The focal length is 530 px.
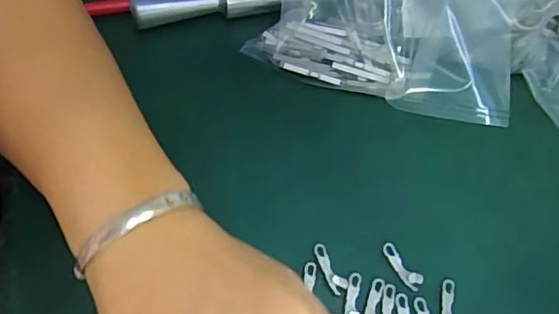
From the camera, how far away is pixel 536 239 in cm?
30.5

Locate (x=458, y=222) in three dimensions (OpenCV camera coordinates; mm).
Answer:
(102, 37, 304)

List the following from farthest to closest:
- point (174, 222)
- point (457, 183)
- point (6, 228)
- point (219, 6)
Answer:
1. point (219, 6)
2. point (457, 183)
3. point (6, 228)
4. point (174, 222)

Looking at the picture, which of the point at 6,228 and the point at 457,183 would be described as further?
the point at 457,183

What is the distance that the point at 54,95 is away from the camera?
21.9cm

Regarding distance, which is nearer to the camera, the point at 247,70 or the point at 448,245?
the point at 448,245

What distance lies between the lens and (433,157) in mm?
324

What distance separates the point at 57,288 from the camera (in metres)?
0.27

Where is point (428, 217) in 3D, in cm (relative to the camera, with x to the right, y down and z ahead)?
(8.5, 3.4, 30.4)

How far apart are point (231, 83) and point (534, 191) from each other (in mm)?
198

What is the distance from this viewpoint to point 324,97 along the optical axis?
337mm

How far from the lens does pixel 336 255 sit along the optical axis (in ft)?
0.95

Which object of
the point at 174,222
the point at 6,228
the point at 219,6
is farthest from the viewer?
the point at 219,6

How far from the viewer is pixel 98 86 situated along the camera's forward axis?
23.4 centimetres

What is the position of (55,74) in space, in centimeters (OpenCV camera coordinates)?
(-9.7, -3.6, 22.6)

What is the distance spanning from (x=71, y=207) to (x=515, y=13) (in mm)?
260

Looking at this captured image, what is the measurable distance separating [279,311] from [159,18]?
0.735 ft

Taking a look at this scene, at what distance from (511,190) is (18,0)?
0.28 meters

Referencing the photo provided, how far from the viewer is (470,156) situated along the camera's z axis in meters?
0.33

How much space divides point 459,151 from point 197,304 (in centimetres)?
20.9

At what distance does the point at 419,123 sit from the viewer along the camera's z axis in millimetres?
333

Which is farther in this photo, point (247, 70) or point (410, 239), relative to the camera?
point (247, 70)

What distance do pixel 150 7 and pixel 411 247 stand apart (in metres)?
0.22
